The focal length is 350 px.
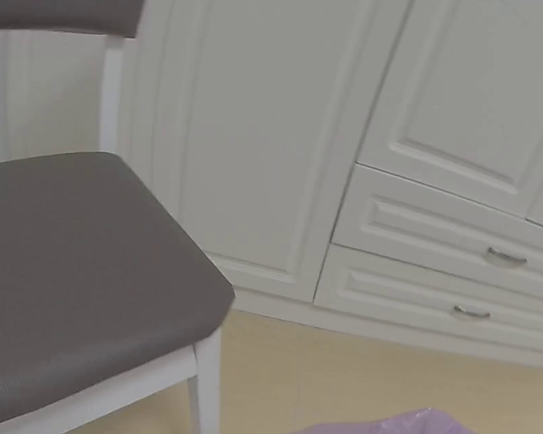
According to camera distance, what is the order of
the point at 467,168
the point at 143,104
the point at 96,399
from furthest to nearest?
1. the point at 143,104
2. the point at 467,168
3. the point at 96,399

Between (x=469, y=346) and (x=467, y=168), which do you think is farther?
(x=469, y=346)

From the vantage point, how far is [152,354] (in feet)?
0.836

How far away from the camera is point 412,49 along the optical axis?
0.570 meters

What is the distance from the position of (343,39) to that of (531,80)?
0.358m

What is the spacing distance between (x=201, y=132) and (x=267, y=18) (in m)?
0.242

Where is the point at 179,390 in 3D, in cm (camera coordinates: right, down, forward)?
(-20.3, 33.3, 68.3)

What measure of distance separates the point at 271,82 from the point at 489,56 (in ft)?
1.300

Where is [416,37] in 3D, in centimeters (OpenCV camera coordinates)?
(22.6, -32.5, 56.0)

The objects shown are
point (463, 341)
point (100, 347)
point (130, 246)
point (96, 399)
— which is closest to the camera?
point (100, 347)

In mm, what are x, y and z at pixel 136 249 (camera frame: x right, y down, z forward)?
(-124, 26, 333)

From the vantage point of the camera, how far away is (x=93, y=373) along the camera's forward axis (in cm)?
22.8

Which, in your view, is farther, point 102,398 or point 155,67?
point 155,67

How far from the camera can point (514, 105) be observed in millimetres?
556

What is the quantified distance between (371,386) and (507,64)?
29.22 inches

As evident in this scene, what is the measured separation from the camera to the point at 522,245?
655 millimetres

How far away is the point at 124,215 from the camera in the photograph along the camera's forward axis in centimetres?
38.3

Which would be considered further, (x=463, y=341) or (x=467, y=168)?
(x=463, y=341)

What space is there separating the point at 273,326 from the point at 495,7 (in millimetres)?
841

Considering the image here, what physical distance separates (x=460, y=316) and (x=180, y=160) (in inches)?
29.39

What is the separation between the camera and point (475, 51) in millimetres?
540

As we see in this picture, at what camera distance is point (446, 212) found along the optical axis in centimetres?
67.3

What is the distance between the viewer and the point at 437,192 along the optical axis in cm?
66.1
